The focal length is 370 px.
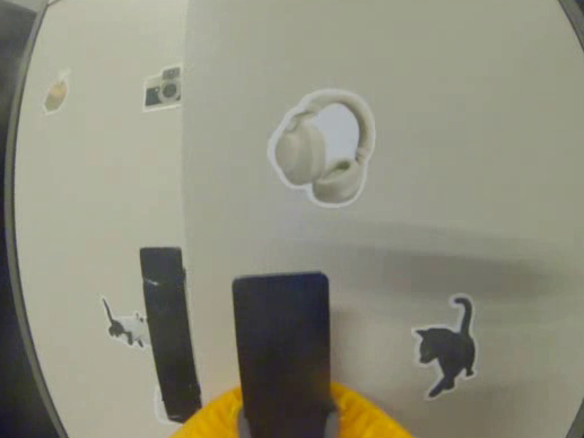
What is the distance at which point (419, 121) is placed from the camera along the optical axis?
14.1 cm

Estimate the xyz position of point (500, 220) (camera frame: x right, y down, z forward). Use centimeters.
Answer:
(8.9, 0.0, 13.6)

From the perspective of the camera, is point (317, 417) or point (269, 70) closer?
point (317, 417)

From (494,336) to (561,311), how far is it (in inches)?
1.53

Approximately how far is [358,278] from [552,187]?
101 millimetres

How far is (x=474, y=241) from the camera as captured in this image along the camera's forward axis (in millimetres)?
139

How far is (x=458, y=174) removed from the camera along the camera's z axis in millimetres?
139

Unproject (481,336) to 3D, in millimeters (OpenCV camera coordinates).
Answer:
(86, 59, 139)

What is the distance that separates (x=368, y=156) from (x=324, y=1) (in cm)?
9.2

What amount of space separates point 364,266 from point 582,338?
12.8 cm

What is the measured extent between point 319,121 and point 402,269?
0.079 m

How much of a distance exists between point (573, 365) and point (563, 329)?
0.030 metres

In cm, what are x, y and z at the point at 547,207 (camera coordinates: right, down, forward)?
(11.3, -0.8, 13.1)

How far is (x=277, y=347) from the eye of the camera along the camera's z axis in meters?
0.108

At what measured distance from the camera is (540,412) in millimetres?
133

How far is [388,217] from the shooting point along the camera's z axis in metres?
0.146

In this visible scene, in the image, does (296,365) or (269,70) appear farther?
(269,70)

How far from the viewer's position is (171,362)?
0.657 ft

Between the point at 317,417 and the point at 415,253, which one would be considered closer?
the point at 317,417

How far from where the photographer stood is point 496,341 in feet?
0.449

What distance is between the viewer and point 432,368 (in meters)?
0.145
